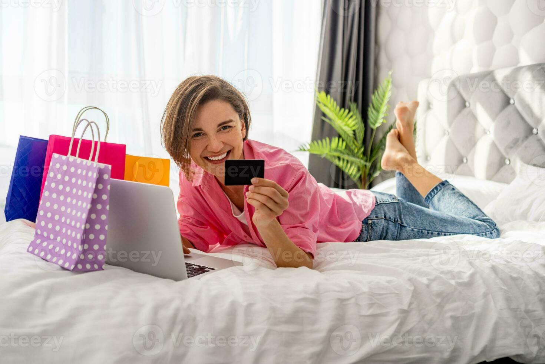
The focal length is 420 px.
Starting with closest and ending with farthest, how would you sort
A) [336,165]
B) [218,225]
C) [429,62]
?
1. [218,225]
2. [429,62]
3. [336,165]

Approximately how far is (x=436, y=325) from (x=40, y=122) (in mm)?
2342

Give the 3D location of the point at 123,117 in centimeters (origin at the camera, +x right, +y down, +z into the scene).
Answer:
(-95, -41, 269)

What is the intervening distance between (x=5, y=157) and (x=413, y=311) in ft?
7.42

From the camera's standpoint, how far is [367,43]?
3428 millimetres

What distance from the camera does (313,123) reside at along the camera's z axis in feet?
11.0

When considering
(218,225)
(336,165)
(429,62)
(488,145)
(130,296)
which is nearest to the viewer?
(130,296)

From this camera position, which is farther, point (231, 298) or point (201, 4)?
point (201, 4)

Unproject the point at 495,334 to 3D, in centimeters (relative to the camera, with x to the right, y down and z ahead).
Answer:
(49, 33, 92)

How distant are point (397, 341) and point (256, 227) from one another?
60 cm

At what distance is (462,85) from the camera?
8.01 ft

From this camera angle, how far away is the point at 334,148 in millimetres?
3033

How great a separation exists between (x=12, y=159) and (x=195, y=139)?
1.58 metres

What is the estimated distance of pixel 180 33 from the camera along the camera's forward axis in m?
2.84

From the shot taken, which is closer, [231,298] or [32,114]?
[231,298]

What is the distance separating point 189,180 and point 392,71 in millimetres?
2266

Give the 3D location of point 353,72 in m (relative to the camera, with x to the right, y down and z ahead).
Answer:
(0.65, -0.88, 3.40)

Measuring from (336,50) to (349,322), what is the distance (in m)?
2.81

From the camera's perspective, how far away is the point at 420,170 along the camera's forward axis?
190 centimetres

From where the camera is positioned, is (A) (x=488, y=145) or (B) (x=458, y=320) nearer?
(B) (x=458, y=320)

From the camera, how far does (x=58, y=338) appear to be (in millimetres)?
741

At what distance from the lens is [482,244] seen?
4.52ft

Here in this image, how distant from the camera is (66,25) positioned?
7.97 ft
